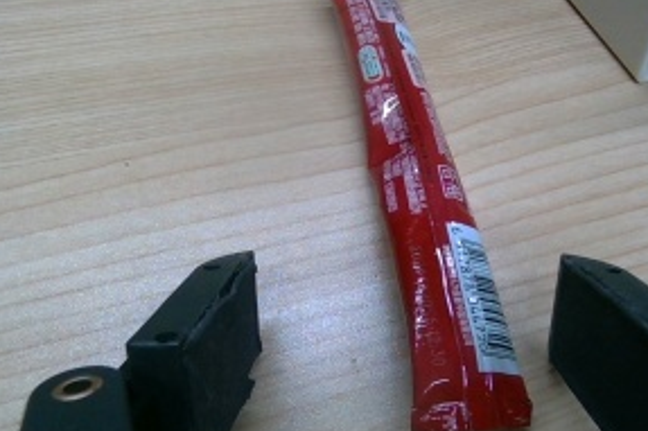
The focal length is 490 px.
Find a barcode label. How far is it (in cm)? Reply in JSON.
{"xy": [497, 359], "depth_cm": 9.6}
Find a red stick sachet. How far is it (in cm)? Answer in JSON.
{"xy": [470, 398], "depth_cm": 9.2}
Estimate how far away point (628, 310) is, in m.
0.072
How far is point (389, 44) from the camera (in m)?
0.142
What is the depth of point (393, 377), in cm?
10.7
